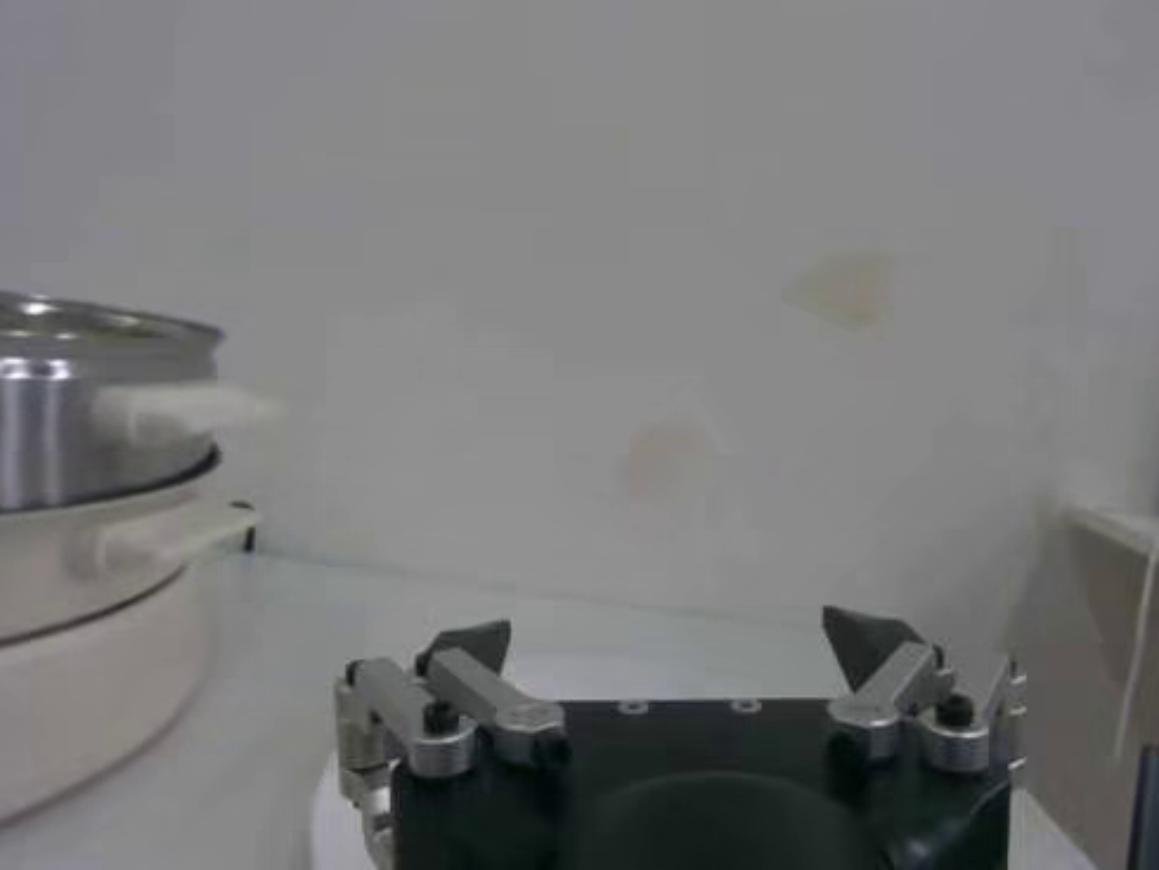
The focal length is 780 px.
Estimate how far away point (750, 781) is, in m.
0.14
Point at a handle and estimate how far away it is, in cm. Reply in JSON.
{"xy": [152, 414], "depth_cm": 33.7}
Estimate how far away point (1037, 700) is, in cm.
75.6
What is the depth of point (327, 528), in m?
0.71
